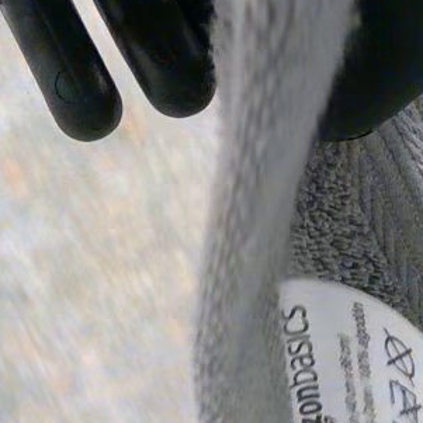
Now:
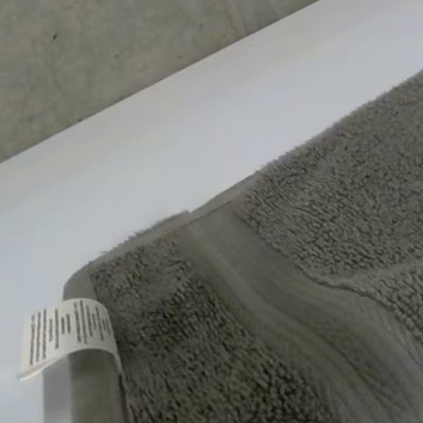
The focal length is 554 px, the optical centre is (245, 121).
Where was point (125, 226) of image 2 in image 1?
out of view
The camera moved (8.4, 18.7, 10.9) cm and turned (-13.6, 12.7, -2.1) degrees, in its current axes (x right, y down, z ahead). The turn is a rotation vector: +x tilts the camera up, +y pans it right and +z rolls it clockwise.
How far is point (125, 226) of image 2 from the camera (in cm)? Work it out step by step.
Match in image 1: out of view, so can't triangulate
Estimated depth ≈ 37.7 cm
